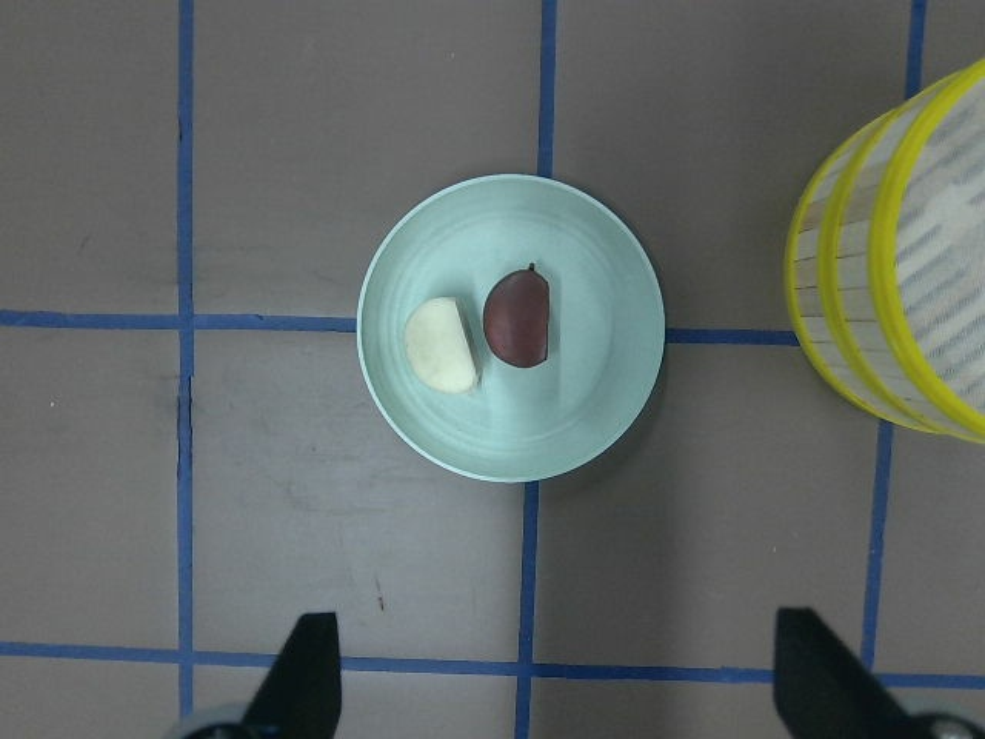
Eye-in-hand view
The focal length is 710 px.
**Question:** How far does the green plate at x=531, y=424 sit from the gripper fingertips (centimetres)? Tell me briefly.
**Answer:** That's about 33.0 centimeters.

